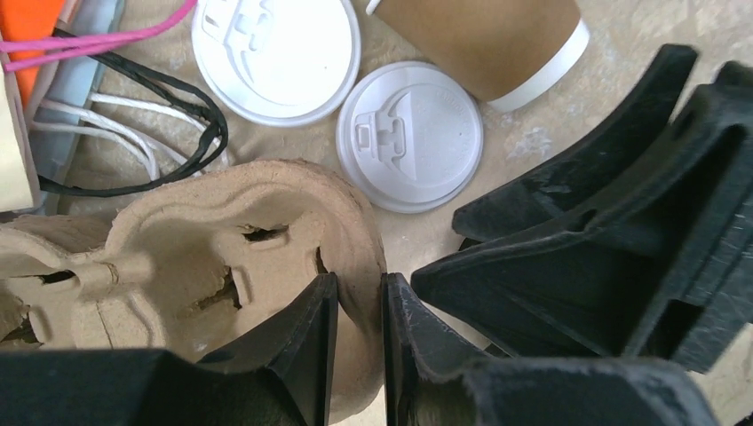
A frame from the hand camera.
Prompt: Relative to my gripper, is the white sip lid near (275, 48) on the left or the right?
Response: left

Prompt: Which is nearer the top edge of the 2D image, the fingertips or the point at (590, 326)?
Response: the fingertips

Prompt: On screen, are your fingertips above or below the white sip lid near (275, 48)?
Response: below

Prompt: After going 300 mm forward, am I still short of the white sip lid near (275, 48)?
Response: nope

